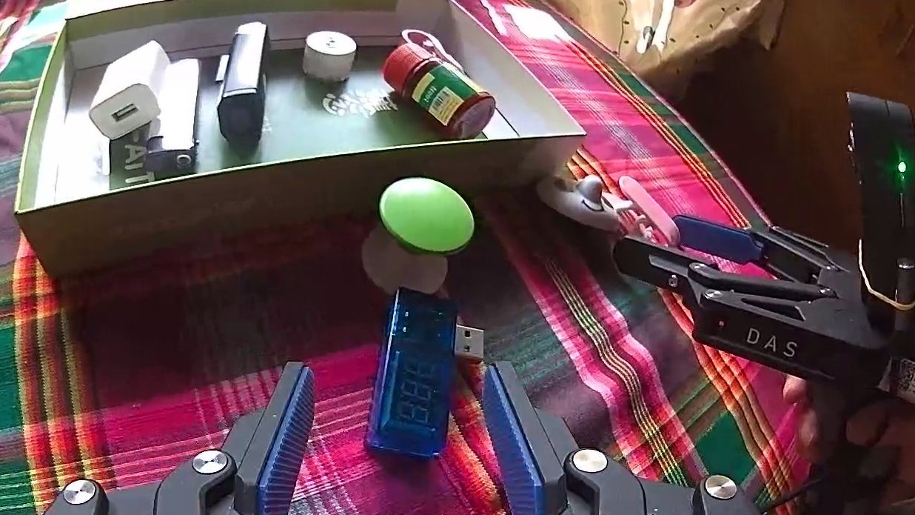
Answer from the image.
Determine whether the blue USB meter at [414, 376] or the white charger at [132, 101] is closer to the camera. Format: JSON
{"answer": "blue USB meter"}
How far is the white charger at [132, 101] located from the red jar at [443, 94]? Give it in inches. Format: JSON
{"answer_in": 5.6}
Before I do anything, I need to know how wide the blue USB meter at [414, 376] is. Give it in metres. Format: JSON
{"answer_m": 0.023}
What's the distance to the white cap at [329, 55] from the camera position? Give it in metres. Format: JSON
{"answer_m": 0.219}
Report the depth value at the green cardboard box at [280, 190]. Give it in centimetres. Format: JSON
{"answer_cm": 15.1}
